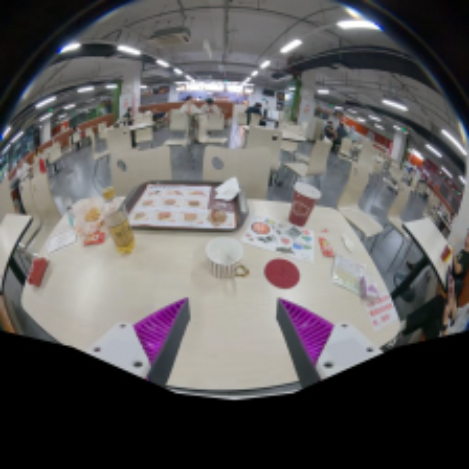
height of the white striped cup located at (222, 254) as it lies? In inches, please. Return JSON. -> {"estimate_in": 2.1}
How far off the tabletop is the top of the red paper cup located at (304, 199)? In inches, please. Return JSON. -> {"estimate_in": 5.0}
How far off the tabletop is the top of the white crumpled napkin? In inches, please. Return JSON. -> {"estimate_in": 1.8}
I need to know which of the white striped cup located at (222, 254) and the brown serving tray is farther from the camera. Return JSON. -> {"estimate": "brown serving tray"}
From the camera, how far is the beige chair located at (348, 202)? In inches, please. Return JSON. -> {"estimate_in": 55.8}
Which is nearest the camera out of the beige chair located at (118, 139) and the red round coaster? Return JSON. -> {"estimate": "red round coaster"}
